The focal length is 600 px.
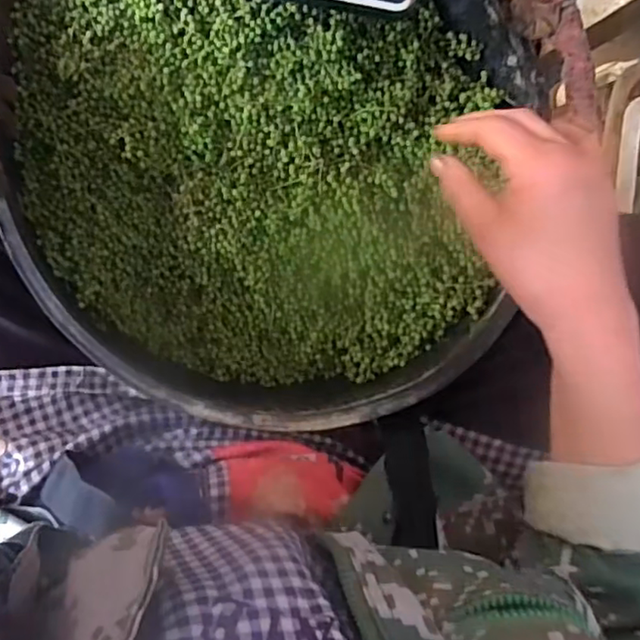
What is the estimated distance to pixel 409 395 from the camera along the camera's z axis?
455 millimetres

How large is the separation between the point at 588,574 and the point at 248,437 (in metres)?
0.220

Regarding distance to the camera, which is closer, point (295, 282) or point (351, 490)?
point (351, 490)

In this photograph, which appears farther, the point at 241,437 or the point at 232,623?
the point at 241,437

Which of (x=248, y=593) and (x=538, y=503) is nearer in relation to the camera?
(x=248, y=593)

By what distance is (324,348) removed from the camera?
52.0 cm

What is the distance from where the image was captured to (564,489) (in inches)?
14.25

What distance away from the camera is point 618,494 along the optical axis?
1.128 feet

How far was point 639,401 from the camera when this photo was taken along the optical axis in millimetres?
340

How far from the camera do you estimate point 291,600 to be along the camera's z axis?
237 millimetres

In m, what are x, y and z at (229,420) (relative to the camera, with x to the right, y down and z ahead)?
(-0.063, 0.068, 0.410)

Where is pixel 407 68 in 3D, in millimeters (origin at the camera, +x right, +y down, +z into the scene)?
(76, -226, 545)

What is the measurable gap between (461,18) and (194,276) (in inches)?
13.46

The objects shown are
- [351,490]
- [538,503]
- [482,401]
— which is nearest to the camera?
[538,503]

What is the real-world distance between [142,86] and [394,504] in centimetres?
37.4

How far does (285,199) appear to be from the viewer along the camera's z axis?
1.685ft

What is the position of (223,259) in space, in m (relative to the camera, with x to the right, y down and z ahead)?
(-0.084, -0.052, 0.509)

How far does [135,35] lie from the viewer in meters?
0.471

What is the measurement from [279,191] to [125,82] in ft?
0.510

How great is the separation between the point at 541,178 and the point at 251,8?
0.305 m

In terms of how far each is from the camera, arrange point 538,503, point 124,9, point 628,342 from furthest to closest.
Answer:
point 124,9, point 538,503, point 628,342

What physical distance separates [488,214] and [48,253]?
12.58 inches

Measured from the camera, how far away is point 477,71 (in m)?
0.564
